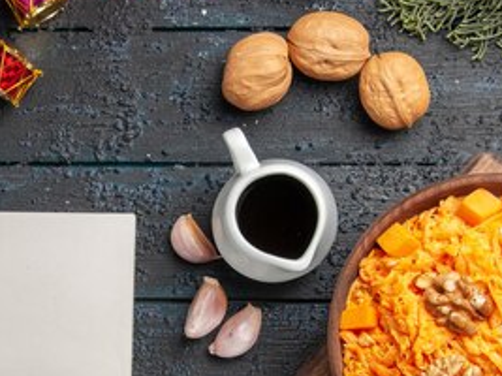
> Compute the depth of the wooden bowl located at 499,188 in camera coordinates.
approximately 99.1 cm
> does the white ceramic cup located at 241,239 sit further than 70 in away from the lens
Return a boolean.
false
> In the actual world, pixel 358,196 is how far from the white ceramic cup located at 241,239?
approximately 10.4 cm
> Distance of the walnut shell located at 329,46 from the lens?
approximately 106.1 cm
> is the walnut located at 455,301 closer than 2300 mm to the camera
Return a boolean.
true
